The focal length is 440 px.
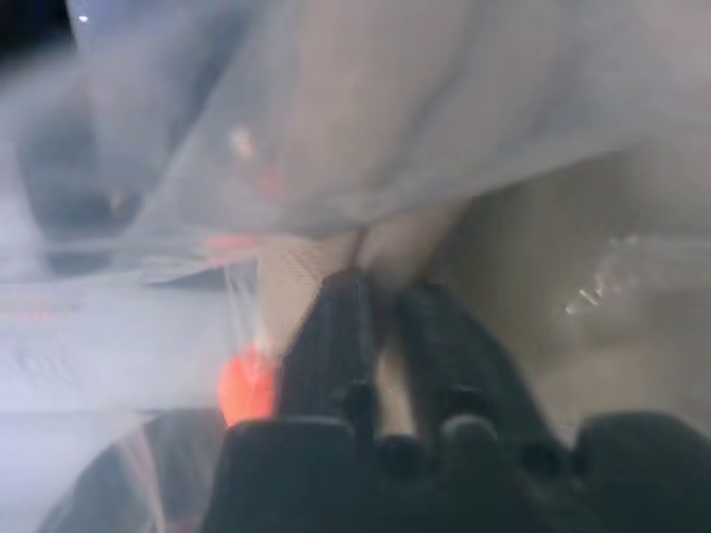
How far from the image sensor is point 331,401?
0.06 metres

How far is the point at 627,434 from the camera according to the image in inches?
2.09

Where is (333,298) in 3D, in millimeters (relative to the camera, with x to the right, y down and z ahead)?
(-3, 7, 83)

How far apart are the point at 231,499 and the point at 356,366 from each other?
2.6 centimetres

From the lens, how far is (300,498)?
0.05m

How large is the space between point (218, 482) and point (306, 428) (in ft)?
0.04

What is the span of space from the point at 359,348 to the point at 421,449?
19 millimetres

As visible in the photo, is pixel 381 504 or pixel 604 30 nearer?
pixel 381 504

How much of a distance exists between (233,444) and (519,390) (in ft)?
0.14

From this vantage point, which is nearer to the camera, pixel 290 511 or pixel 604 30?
pixel 290 511

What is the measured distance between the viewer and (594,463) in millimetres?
51

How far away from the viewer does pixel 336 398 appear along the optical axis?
0.06 m

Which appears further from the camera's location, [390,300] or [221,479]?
[390,300]

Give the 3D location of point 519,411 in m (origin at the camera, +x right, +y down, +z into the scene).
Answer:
(0.025, 0.022, 0.065)

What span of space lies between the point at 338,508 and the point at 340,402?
16 mm

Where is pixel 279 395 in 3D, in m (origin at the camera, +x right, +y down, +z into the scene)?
(-0.011, 0.020, 0.065)

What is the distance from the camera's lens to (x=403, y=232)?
91 millimetres

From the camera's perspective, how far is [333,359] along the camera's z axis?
6.8 centimetres

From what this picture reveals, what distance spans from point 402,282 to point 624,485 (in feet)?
0.17

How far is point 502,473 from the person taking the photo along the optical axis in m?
0.05

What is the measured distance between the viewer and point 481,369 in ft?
0.23
